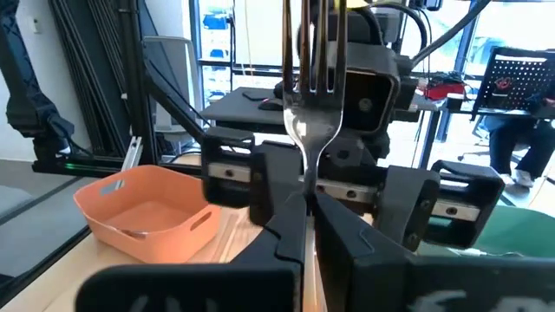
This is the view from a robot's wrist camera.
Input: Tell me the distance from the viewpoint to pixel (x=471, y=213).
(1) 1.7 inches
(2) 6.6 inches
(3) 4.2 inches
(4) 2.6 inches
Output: (2) 6.6 inches
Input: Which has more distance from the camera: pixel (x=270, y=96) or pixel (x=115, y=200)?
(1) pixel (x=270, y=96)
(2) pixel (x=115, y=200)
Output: (1) pixel (x=270, y=96)
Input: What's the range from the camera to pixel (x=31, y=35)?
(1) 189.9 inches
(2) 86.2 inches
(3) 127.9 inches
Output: (2) 86.2 inches
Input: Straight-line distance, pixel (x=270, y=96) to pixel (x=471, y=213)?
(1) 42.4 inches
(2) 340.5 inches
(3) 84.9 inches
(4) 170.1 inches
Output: (1) 42.4 inches
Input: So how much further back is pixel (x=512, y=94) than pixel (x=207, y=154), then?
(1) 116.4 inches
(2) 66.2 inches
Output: (2) 66.2 inches
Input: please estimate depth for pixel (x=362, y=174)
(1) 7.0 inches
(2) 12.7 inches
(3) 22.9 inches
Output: (1) 7.0 inches
